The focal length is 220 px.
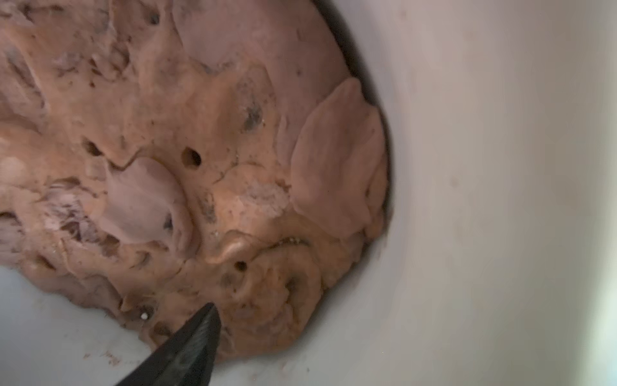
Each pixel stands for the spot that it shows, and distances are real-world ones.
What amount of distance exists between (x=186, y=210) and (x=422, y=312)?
0.363 ft

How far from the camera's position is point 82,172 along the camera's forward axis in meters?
0.106

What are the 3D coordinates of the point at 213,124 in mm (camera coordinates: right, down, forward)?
(-38, -24, 86)

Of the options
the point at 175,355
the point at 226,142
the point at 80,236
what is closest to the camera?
the point at 175,355

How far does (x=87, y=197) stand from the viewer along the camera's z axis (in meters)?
0.111

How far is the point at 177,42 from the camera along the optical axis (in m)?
0.081

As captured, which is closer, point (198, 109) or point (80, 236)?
point (198, 109)

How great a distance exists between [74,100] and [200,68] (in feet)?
0.201

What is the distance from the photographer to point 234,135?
88mm

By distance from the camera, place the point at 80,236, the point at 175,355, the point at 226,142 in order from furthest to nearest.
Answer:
1. the point at 80,236
2. the point at 226,142
3. the point at 175,355

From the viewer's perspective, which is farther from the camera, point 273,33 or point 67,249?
point 67,249

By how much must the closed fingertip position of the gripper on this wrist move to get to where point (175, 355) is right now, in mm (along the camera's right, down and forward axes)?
(-42, -3, -28)

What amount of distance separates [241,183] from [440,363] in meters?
0.094

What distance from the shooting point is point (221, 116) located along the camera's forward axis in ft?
0.277

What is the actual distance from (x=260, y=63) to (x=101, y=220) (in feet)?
0.370

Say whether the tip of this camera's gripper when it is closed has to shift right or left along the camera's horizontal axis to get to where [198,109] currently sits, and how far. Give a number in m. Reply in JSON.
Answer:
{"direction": "left", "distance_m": 0.044}

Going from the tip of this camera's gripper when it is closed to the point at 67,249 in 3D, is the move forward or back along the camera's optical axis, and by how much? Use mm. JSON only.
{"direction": "forward", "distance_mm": 24}

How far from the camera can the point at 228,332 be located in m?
0.123

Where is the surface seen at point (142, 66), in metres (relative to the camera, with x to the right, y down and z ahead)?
(-0.065, -0.045, 0.084)

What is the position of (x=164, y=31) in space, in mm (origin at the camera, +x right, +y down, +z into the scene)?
(-54, -55, 81)

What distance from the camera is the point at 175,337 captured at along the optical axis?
7.2 cm

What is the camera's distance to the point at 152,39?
83 millimetres

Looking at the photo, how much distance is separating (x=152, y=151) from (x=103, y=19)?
0.167 feet

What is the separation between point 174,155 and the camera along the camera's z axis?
0.095m

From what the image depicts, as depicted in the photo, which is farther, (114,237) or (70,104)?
(114,237)

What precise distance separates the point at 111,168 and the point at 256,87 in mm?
77

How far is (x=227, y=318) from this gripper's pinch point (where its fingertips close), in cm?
5.5
